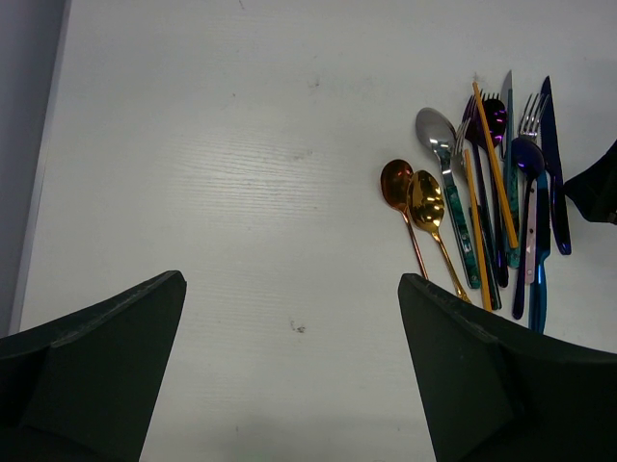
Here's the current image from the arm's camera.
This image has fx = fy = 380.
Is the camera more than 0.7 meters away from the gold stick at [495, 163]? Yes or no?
No
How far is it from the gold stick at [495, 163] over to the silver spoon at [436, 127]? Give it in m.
0.074 meters
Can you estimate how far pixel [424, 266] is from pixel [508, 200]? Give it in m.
0.118 meters
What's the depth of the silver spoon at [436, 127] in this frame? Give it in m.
0.418 meters
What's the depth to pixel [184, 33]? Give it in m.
0.426 meters
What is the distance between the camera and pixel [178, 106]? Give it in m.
0.415 meters
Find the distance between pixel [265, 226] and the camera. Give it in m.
0.403 meters
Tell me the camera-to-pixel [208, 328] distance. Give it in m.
0.387 meters
